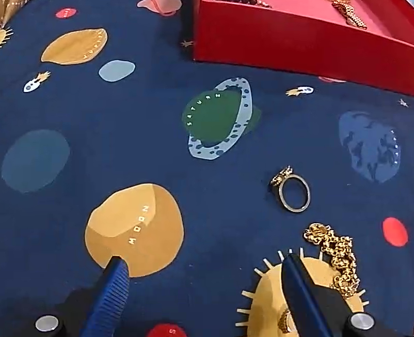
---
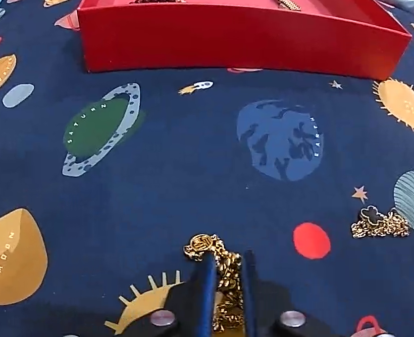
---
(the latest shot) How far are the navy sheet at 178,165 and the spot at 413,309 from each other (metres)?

~0.143 m

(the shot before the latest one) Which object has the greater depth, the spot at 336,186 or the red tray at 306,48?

Looks like the red tray at 306,48.

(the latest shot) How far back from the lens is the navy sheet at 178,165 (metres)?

0.152 m from the camera.

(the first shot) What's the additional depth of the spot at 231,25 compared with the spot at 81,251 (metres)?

0.060 m, approximately.

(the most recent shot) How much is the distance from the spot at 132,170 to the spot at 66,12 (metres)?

They're about 0.212 m apart.

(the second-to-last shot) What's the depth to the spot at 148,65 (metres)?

The camera is 0.209 m from the spot at 148,65.

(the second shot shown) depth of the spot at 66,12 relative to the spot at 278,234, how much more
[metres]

The spot at 66,12 is 0.113 m farther back.

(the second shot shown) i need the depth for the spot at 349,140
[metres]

I'd estimate 0.176 m.

